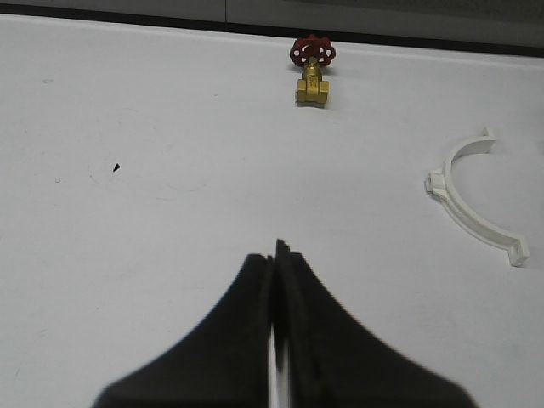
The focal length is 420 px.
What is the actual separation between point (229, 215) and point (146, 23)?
30.9cm

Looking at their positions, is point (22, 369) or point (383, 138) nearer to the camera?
point (22, 369)

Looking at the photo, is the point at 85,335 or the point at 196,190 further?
the point at 196,190

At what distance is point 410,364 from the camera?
6.7 centimetres

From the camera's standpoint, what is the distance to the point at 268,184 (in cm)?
39.9

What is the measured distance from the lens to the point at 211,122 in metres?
0.441

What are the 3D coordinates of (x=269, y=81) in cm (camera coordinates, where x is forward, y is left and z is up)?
(48.8, 0.3, 12.2)

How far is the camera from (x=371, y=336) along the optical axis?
77 mm

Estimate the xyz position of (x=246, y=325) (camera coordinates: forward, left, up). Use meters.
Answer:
(0.081, 0.005, -0.027)

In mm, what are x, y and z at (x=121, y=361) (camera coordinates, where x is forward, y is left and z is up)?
(296, 107, -124)

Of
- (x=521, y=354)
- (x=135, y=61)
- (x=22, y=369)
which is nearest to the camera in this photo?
(x=22, y=369)

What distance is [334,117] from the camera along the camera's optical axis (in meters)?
0.460

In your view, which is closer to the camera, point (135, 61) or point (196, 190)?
point (196, 190)

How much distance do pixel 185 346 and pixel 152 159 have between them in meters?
0.353

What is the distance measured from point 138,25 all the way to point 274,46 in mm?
174

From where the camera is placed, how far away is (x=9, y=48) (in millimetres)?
487

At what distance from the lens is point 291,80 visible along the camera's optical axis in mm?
492

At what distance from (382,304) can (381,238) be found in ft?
0.201

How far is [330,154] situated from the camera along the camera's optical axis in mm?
428

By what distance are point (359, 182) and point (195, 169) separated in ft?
0.523

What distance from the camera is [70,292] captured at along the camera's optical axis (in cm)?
32.2

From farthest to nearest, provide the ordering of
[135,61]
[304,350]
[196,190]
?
[135,61] → [196,190] → [304,350]

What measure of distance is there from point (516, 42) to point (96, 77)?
1.725ft
